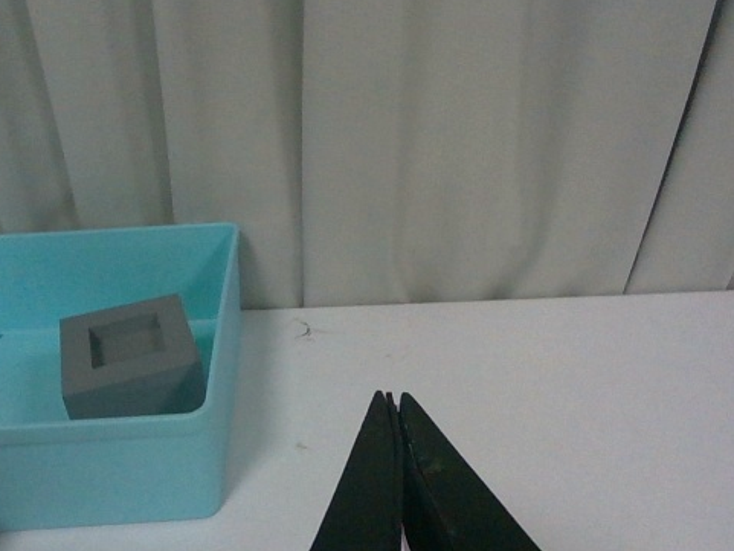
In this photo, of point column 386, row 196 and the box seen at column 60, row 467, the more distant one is point column 386, row 196.
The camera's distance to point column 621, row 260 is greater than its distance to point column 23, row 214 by 0.09 meters.
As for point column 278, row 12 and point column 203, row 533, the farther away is point column 278, row 12.
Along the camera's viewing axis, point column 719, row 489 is 0.43 meters out.
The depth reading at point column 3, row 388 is 0.49 meters.
